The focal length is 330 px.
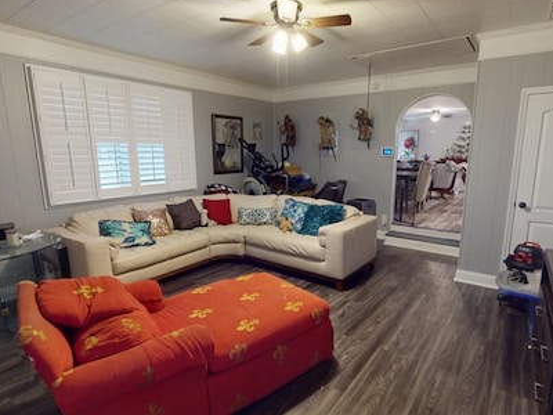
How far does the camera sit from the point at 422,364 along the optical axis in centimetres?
217

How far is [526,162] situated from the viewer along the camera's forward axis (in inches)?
120

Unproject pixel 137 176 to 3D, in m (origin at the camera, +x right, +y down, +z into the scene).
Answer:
(-1.76, -0.40, 4.36)

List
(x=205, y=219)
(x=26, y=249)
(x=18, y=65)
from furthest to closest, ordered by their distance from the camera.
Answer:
(x=205, y=219) > (x=18, y=65) > (x=26, y=249)

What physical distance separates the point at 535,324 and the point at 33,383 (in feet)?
11.0

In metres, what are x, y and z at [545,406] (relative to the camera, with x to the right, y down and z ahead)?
(1.24, 0.91, 1.43)

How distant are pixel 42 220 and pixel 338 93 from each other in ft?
14.6

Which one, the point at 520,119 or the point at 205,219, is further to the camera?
the point at 205,219

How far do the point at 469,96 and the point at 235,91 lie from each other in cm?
350

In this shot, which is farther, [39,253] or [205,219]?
[205,219]

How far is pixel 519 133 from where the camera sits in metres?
3.04

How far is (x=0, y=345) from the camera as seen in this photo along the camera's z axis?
8.51 feet

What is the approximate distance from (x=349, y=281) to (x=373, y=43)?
8.46ft

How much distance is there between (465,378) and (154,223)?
11.3 ft

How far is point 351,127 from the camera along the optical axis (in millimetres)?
5440

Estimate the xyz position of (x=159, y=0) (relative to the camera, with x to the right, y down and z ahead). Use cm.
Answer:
(-88, -157, 259)

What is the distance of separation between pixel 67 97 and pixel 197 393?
3417mm

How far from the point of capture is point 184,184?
493cm

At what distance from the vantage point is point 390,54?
3.89 metres

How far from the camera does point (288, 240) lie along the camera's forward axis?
3699 mm

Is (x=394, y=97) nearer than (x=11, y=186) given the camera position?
No

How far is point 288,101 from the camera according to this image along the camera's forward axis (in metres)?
6.09

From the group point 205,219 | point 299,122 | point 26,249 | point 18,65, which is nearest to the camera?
point 26,249
